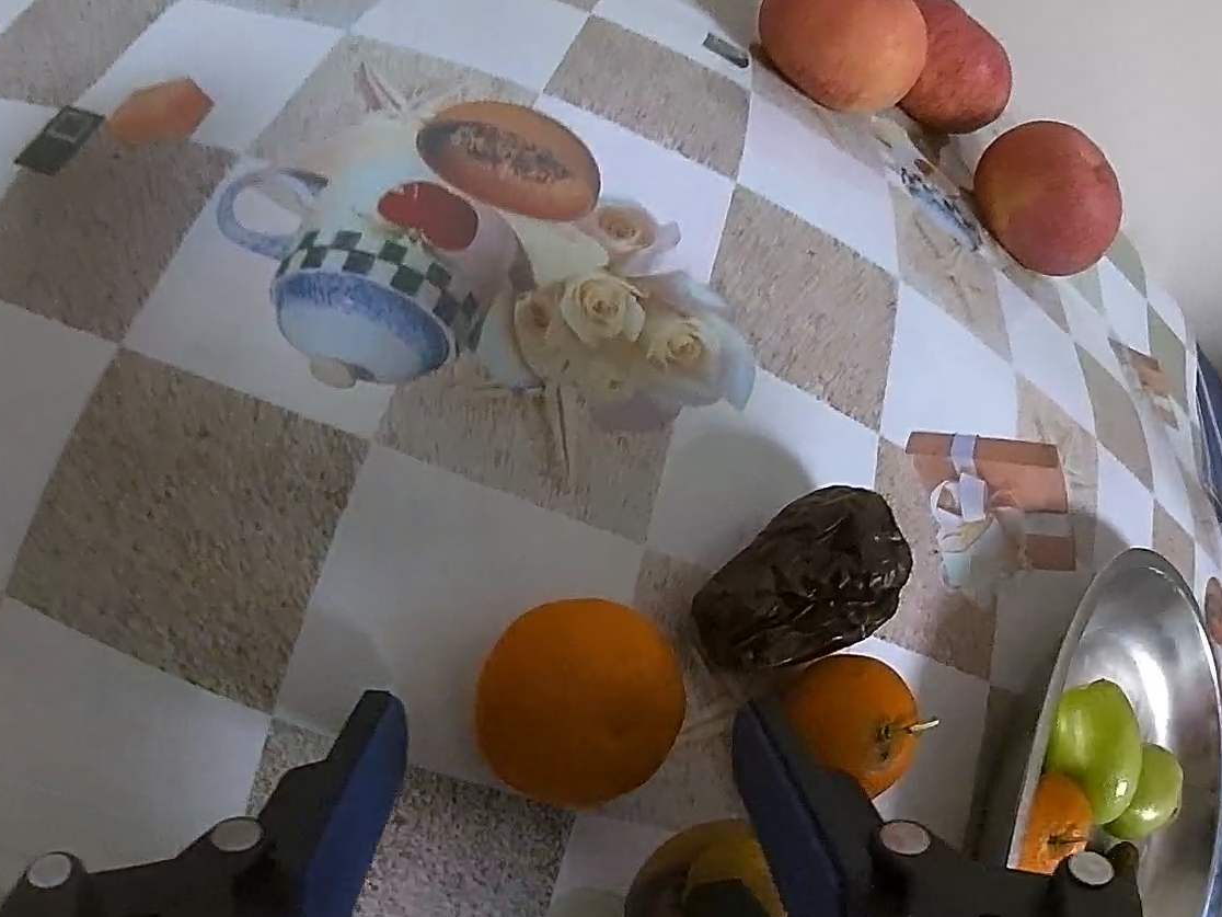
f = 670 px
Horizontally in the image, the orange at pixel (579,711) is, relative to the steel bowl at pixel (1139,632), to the left.
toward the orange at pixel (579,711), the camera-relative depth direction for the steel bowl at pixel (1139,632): closer
